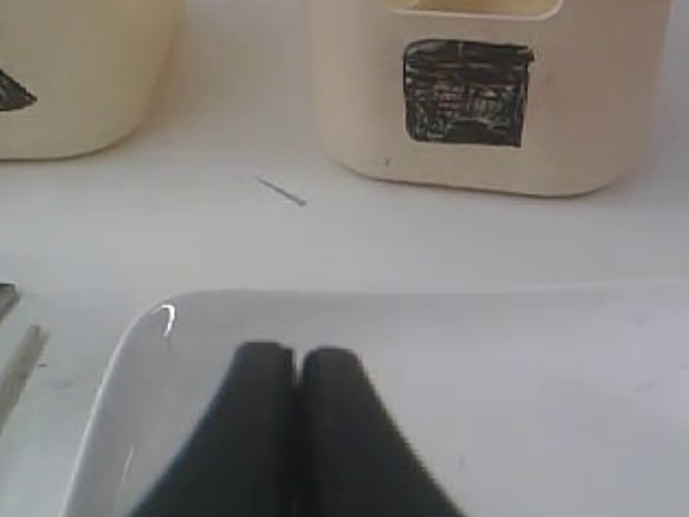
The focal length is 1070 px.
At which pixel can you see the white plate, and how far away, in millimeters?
[583,461], 383 millimeters

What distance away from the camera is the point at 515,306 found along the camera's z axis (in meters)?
0.44

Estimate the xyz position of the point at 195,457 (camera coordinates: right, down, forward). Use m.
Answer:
(-0.012, 0.016, 0.091)

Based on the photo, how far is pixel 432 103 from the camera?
19.67 inches

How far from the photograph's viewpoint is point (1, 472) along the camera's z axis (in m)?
0.38

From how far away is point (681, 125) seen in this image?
1.893ft

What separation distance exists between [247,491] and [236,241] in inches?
16.34

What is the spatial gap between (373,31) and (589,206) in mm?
133

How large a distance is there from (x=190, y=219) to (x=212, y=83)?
0.484ft

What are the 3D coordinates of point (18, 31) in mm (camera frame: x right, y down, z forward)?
(-156, -108, 500)

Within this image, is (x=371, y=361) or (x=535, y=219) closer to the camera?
(x=371, y=361)

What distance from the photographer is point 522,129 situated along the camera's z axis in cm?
49.9

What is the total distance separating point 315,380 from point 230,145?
0.47 meters

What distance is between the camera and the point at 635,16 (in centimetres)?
46.0

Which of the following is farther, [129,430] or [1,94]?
[1,94]

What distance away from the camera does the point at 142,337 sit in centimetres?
42.0

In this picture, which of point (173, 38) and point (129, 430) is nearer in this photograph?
point (129, 430)

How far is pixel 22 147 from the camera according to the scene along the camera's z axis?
21.69 inches
